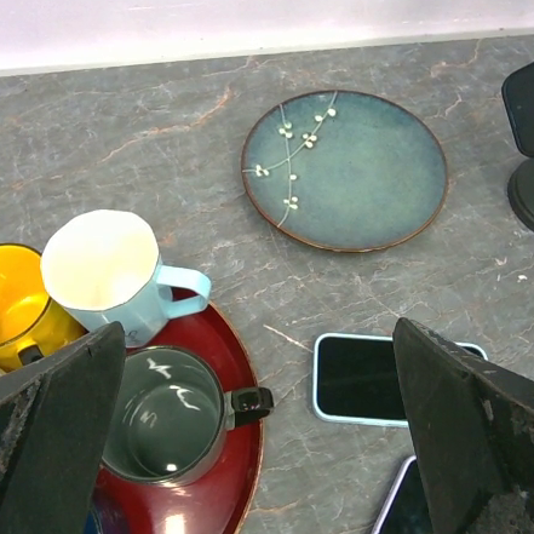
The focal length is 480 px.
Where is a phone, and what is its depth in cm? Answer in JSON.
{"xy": [356, 390], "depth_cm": 39.7}
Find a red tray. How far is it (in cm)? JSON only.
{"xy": [189, 523], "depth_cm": 35.5}
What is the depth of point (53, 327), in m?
0.35
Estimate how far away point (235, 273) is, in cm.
45.9
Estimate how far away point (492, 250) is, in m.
0.47
